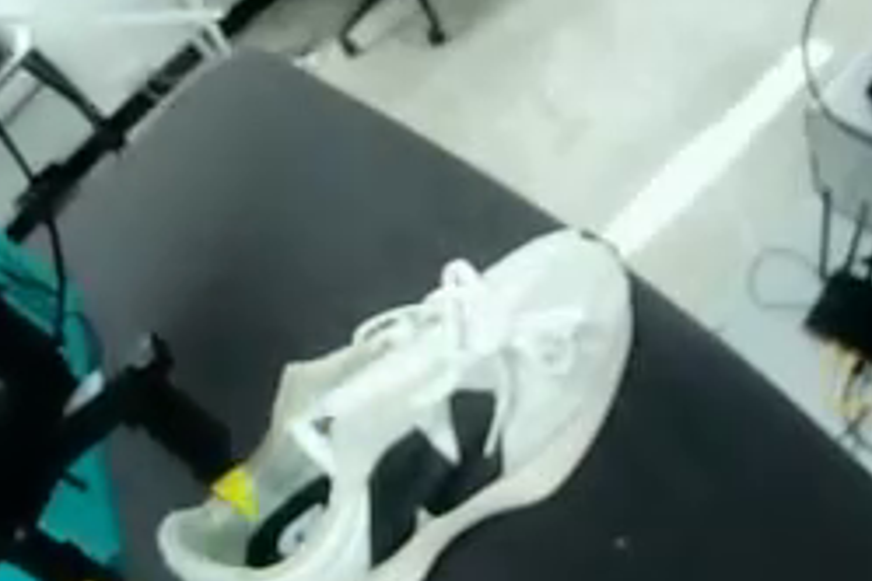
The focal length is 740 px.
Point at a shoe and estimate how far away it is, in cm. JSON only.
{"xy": [313, 575], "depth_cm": 35.8}
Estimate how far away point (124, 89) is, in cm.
303.6
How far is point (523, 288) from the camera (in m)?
0.384
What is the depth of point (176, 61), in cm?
308.2
